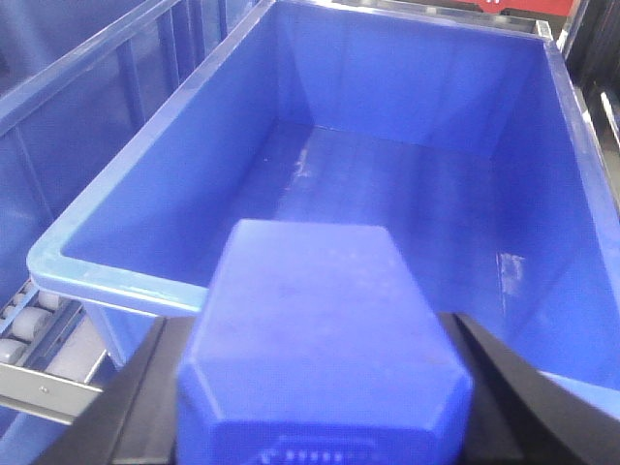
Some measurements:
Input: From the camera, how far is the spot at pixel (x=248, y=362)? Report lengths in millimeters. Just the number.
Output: 66
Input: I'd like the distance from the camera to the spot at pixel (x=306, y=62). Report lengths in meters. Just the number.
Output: 0.643
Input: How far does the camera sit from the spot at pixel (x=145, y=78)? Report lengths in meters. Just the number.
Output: 0.602
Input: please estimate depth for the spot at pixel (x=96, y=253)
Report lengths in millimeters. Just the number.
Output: 323
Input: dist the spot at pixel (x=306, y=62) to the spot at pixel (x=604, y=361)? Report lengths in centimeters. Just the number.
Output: 49.7
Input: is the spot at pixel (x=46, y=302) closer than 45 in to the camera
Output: yep
